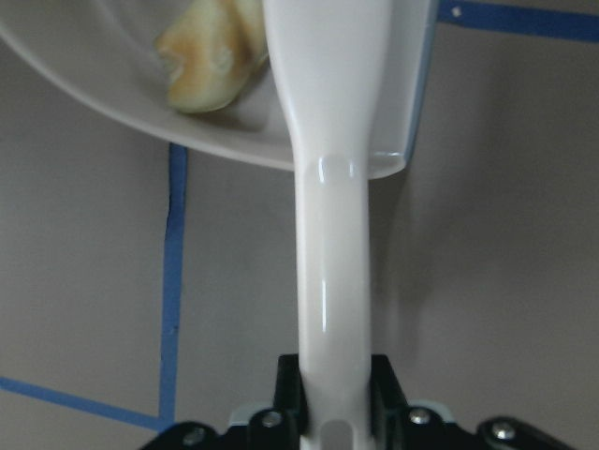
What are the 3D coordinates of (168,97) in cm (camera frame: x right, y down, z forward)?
(-6.1, -5.6, 19.4)

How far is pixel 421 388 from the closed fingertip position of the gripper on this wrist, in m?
0.08

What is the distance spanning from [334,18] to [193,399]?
8.46 inches

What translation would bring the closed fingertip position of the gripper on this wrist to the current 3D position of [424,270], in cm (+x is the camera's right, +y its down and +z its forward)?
(4.6, -3.7, 4.5)

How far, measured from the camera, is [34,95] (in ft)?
0.69

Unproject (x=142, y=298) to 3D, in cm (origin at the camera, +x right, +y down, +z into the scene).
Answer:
(-8.8, 4.1, 23.4)

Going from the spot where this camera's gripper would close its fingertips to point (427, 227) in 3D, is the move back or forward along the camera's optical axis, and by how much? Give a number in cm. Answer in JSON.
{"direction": "forward", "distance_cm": 4.0}

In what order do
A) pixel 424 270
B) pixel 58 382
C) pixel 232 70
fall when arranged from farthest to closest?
pixel 58 382 > pixel 424 270 > pixel 232 70

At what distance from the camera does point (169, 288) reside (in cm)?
22.9

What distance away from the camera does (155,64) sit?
0.20 m

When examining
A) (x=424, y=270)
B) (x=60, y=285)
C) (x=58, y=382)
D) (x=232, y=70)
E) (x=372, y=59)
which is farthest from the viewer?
(x=58, y=382)

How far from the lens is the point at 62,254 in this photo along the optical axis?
0.23 m

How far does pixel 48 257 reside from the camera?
236 millimetres

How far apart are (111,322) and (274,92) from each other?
0.16m

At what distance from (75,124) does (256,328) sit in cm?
13.6

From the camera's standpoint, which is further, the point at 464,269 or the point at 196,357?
the point at 196,357

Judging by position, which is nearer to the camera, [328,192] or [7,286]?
[328,192]

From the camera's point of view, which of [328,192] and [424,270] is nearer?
[328,192]

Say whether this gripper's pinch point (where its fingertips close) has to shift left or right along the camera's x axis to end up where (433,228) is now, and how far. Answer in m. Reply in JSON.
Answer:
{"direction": "right", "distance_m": 0.048}

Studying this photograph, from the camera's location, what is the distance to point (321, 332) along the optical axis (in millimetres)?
130

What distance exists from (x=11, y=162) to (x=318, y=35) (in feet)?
0.61

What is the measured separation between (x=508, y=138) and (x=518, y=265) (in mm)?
58

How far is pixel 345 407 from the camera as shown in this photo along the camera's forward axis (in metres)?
0.13

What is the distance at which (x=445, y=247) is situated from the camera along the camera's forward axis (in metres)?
0.20

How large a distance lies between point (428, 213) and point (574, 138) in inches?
2.60

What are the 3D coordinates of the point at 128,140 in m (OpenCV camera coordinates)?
(-0.085, -0.039, 0.208)

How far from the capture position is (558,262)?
0.19 meters
